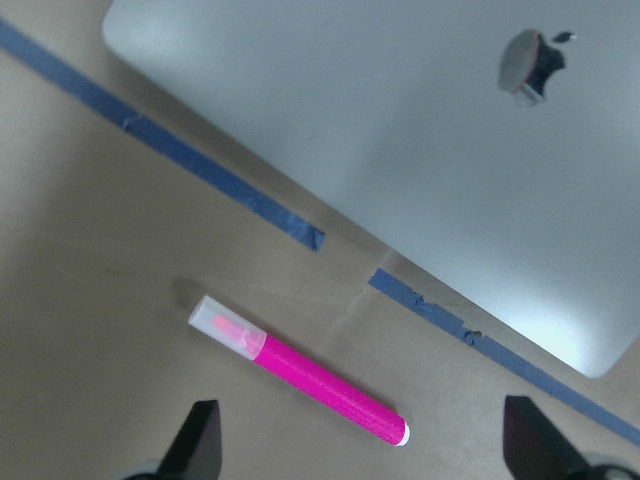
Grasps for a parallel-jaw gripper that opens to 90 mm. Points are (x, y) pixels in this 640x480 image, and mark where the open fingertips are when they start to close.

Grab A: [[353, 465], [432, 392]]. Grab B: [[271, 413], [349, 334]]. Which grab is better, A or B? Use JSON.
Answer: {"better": "B", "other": "off_balance"}

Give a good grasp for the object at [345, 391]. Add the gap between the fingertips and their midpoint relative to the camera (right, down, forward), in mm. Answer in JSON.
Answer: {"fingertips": [[285, 399], [326, 345]], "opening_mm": 39, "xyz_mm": [-9, 73, 259]}

